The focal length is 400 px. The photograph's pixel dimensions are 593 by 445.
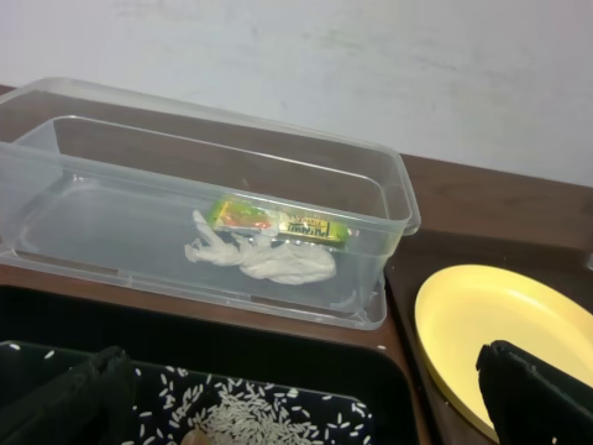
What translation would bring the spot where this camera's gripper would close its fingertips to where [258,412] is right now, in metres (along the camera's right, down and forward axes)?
(-0.024, 0.081, 0.147)

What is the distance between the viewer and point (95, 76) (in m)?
0.55

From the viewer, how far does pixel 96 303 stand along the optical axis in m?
0.24

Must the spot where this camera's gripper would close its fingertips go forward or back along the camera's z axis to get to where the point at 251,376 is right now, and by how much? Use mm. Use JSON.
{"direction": "forward", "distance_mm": 163}

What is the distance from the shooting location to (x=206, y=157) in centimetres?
38.4

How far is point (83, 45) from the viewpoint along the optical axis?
527 millimetres

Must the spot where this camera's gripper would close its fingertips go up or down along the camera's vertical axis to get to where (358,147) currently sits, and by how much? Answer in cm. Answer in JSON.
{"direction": "up", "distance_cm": 10.1}

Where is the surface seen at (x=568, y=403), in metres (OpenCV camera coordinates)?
(0.042, 0.028, 0.061)

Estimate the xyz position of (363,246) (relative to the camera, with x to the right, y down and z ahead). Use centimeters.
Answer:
(4.7, 1.7, 27.8)

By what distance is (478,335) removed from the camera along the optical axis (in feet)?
1.08

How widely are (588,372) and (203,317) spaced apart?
310mm

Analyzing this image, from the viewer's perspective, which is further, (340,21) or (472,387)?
(340,21)

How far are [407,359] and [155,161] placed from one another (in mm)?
287

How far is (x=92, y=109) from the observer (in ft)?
1.20

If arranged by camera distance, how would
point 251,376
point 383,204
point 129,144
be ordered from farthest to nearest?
point 129,144 → point 383,204 → point 251,376

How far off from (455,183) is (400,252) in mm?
223

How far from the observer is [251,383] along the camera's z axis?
0.26 metres

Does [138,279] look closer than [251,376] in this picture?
No

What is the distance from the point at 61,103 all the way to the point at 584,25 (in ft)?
2.10

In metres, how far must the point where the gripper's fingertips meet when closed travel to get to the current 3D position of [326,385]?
0.18

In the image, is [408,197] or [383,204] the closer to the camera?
[408,197]

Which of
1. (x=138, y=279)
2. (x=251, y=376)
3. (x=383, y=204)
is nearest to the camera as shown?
(x=251, y=376)

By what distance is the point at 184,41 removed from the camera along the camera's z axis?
527mm

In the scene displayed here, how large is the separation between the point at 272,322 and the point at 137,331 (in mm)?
98

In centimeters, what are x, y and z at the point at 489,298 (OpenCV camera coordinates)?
(17.8, 7.0, 36.5)

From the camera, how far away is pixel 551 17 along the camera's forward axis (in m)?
0.52

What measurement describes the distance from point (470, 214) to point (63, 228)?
44.6 cm
